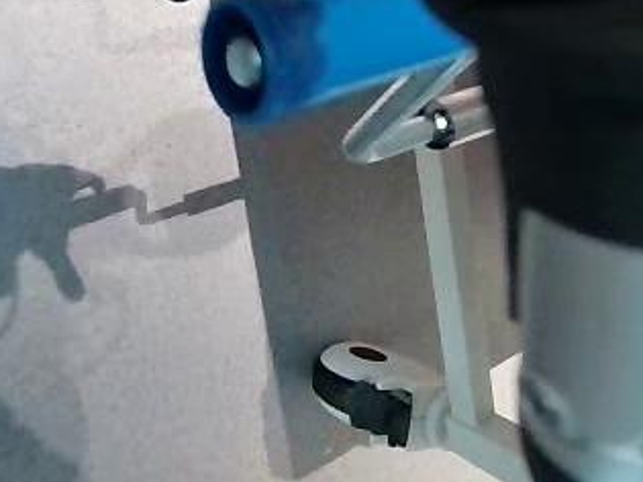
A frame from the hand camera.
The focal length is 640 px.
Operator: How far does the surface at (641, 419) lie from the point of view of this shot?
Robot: 0.073 meters
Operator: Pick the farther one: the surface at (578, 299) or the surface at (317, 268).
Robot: the surface at (317, 268)
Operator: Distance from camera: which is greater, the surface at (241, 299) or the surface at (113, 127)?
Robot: the surface at (241, 299)
